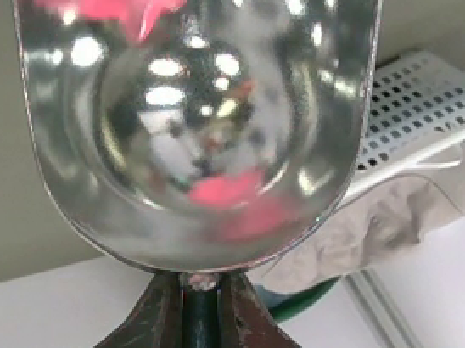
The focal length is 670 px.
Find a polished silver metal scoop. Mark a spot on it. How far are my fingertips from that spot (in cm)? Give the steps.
Where the fingertips would meet: at (203, 279), depth ≈ 14.9 cm
Polished silver metal scoop: at (196, 145), depth ≈ 11.5 cm
Ahead = object depth - fingertip depth = 11.5 - 14.9 = -3.4 cm
Right of the fingertips ≈ -0.1 cm
Down from the fingertips ≈ -2.8 cm
Straight-line distance = √(ahead² + right² + down²) = √((-3.4)² + (-0.1)² + (-2.8)²) = 4.4 cm
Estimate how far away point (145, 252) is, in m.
0.122
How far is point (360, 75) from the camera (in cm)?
11.8
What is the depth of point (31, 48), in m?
0.113
